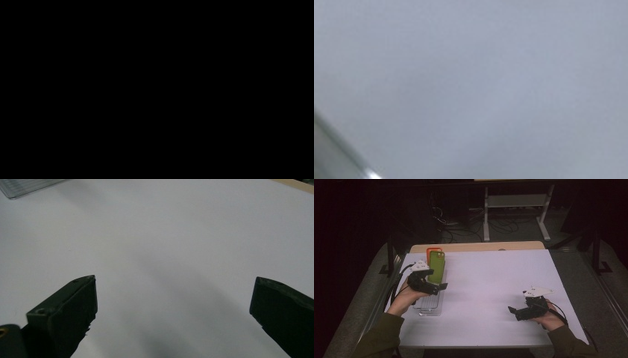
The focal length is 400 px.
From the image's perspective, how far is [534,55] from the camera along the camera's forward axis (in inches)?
11.53

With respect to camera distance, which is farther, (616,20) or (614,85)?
(616,20)

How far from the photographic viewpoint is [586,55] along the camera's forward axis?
29.9 centimetres

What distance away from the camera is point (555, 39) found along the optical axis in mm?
305

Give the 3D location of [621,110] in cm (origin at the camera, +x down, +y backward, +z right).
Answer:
(1.3, -27.4, 9.9)

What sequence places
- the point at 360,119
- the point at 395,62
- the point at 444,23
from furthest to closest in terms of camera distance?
the point at 444,23 > the point at 395,62 > the point at 360,119

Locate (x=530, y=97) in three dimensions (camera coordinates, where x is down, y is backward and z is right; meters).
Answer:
(0.005, -0.271, 0.039)

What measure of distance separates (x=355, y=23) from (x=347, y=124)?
8.8 centimetres

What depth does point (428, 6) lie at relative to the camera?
31.0 cm

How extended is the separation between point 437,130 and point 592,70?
12.2 cm

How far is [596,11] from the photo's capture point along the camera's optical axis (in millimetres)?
326

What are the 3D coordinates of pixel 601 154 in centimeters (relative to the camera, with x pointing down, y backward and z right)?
(3.9, -25.3, 7.9)

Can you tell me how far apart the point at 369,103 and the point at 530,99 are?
0.11 metres

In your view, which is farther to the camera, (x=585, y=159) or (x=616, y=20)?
(x=616, y=20)

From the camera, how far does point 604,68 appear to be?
0.29 m

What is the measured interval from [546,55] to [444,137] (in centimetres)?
10.2

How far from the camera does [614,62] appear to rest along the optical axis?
11.69 inches

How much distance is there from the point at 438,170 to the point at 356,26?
129 millimetres

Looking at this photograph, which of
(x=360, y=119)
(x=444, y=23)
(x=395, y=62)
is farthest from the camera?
(x=444, y=23)

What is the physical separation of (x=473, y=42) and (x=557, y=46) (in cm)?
6.3

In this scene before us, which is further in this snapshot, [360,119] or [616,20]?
[616,20]

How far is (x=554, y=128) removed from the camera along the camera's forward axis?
0.851 ft

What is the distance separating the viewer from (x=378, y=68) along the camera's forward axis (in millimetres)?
270
